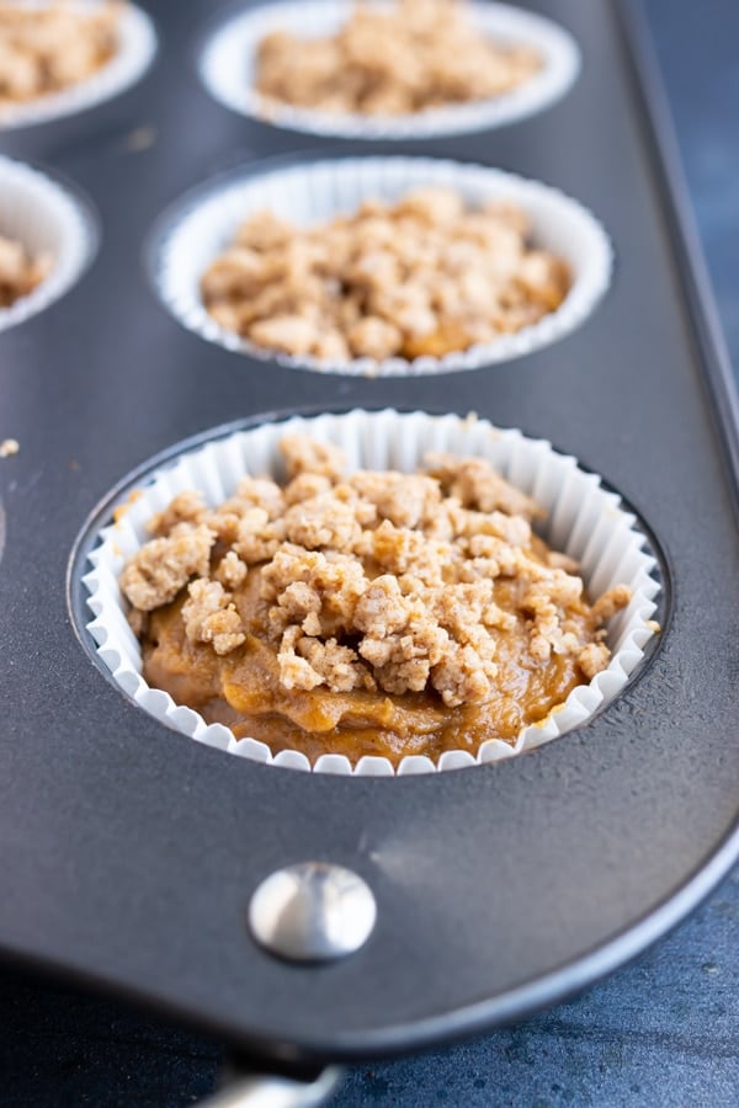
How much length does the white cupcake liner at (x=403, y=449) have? Somewhere around 7.2 cm.
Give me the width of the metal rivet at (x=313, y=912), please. Best guess: 1.3 cm.
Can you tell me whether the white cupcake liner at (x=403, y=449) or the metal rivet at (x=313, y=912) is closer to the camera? The metal rivet, it seems.
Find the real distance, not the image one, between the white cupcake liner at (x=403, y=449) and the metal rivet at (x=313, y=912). 8.5 cm
